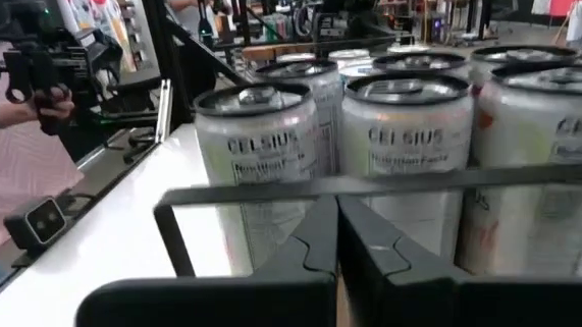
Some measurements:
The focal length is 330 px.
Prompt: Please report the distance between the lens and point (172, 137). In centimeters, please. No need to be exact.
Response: approx. 75cm

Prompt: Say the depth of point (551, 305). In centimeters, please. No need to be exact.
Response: approx. 3cm

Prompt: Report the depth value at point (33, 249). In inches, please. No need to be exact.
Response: approx. 16in

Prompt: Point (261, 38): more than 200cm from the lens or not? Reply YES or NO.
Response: YES

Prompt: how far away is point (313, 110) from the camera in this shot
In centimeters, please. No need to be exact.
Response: approx. 15cm

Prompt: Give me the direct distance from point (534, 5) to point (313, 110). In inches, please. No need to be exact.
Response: approx. 253in

